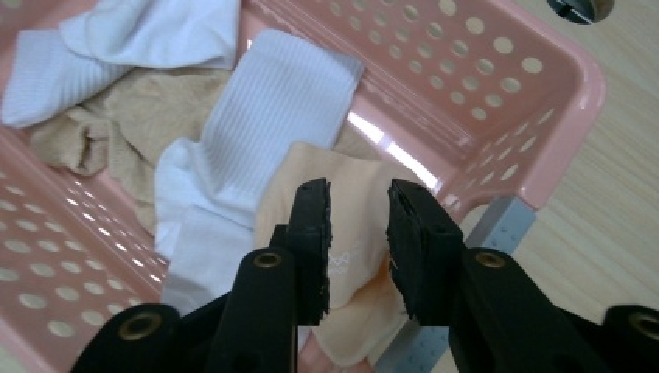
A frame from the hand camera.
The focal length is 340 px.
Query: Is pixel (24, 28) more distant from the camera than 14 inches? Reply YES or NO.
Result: NO.
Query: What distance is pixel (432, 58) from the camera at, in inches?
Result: Approximately 7.1 inches.
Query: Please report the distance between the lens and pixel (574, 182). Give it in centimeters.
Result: Approximately 20.8 centimeters.
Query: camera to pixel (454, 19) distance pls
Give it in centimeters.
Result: Approximately 15.3 centimeters.
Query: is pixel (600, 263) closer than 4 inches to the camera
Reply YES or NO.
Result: NO.
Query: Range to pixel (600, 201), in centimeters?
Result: Approximately 20.6 centimeters.
